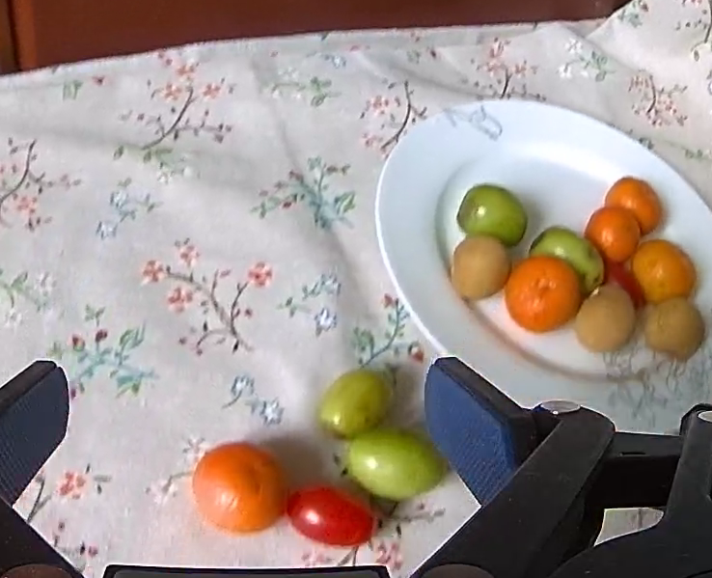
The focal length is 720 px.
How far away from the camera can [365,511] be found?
24.2 cm

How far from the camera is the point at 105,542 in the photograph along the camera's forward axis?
22.7 cm

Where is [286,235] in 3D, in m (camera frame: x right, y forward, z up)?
(-0.031, 0.320, 0.024)

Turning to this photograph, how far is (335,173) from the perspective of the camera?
0.354 metres

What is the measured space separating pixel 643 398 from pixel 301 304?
0.510 feet

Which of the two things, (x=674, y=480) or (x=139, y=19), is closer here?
(x=674, y=480)

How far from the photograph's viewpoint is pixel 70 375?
261mm

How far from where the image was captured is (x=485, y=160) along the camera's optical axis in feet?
1.215

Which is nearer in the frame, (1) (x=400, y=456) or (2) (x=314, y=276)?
(1) (x=400, y=456)

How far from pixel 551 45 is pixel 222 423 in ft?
1.092

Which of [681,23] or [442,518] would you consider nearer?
[442,518]

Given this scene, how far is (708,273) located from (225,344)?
0.252m

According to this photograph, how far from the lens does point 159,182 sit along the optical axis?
32.5 cm

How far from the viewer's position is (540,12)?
45.0 centimetres

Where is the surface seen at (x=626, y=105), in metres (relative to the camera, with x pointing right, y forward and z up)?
(0.183, 0.444, 0.115)

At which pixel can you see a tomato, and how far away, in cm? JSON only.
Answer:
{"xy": [330, 514], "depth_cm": 23.6}

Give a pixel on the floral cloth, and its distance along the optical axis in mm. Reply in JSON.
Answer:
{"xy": [74, 247], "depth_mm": 295}

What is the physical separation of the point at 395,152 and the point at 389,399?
0.134 m

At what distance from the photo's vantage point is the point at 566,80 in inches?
17.36
